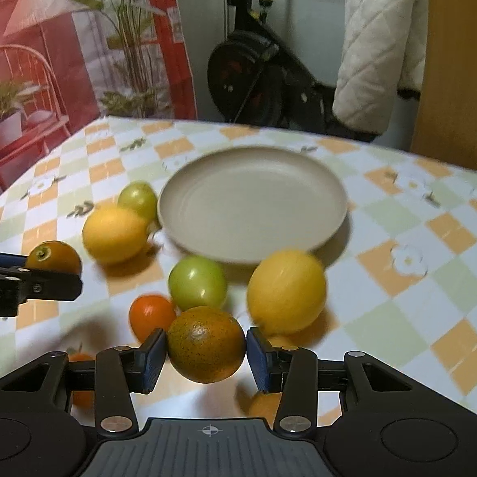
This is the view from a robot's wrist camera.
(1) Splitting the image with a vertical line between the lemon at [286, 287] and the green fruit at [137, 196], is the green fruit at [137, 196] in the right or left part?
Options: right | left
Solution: left
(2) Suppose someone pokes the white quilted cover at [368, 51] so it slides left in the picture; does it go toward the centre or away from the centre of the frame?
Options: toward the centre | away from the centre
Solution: toward the centre
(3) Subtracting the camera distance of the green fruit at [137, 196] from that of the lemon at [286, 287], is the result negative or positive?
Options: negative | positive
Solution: negative
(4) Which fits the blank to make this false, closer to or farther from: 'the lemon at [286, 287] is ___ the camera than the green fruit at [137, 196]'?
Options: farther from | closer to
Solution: farther from
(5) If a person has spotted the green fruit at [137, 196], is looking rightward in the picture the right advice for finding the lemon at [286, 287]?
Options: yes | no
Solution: yes
